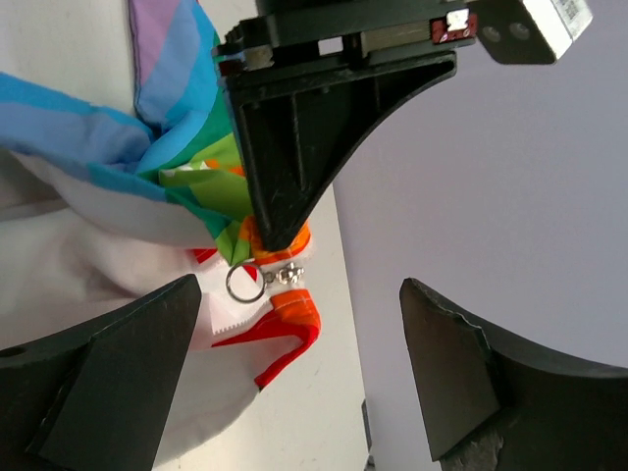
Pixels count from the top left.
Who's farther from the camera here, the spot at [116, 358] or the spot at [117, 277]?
the spot at [117, 277]
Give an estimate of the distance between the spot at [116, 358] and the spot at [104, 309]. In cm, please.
approx. 20.9cm
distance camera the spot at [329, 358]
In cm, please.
approx. 68.8cm
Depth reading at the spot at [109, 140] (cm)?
approx. 25.6cm
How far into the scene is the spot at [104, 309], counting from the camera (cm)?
approx. 26.8cm
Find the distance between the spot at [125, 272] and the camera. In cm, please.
approx. 26.7cm
